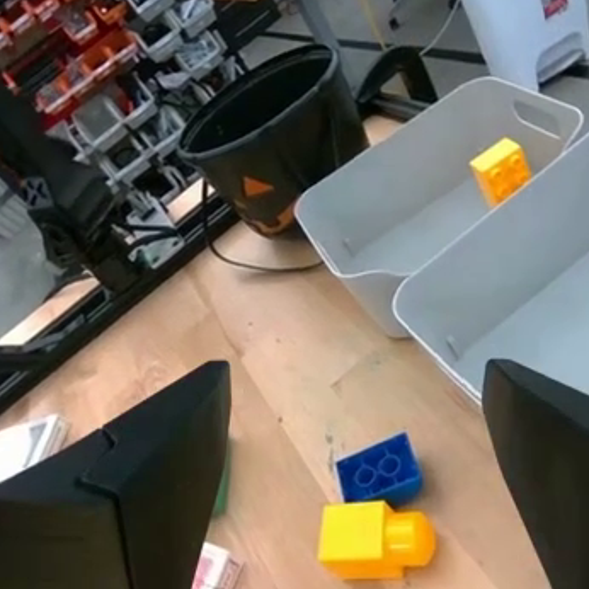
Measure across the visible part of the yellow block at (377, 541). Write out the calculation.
True size ≈ 6.0 cm
Opposite edges: (320, 541), (434, 541)
Apparent size = 434 - 320 = 114 px
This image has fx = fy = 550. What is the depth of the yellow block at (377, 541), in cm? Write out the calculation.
Depth = focal length · true size / apparent size = 550 · 6.0 / 114 = 28.9 cm
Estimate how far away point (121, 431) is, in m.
0.073
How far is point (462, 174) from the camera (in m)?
0.485
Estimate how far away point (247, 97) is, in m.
0.597
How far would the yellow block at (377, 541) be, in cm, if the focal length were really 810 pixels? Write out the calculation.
Depth = focal length · true size / apparent size = 810 · 6.0 / 114 = 42.6 cm
